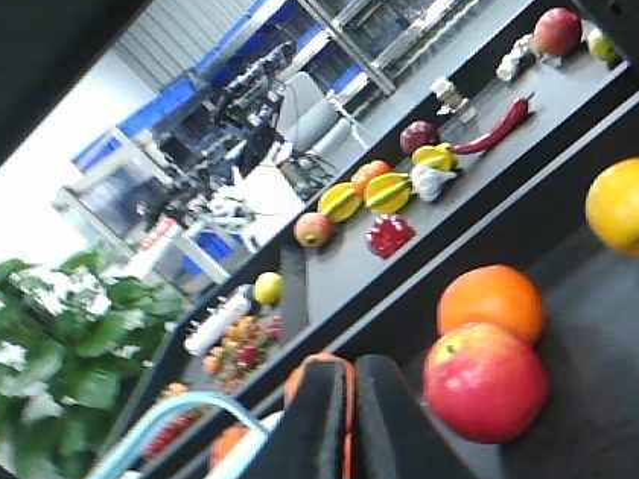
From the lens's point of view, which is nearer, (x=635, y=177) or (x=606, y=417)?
(x=606, y=417)

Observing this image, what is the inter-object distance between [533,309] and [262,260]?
112.1 centimetres

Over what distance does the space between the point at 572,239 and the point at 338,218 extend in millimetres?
874

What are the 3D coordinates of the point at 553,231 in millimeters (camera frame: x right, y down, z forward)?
(251, -8, 805)

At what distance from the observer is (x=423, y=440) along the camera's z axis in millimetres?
91

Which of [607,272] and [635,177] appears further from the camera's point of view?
[607,272]

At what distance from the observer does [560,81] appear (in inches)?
48.63

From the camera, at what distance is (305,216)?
5.307ft

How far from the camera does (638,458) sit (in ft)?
1.625

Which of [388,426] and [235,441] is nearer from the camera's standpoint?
[388,426]

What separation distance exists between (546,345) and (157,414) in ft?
1.245

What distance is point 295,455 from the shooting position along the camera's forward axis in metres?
0.087

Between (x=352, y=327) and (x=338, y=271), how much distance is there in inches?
20.13

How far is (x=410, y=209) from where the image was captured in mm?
1337

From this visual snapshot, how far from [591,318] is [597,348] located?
48 millimetres

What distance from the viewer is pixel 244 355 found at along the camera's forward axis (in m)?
1.351

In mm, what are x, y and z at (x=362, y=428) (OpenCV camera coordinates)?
(6, 24, 96)

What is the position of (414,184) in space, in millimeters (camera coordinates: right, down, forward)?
(161, -93, 1265)

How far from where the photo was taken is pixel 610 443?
1.727ft

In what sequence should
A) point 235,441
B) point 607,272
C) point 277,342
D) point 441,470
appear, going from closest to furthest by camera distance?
point 441,470
point 607,272
point 235,441
point 277,342

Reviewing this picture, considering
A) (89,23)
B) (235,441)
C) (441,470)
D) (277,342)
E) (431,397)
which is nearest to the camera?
(441,470)

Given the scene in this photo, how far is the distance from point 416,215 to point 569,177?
0.504 meters

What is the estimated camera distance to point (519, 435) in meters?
0.613
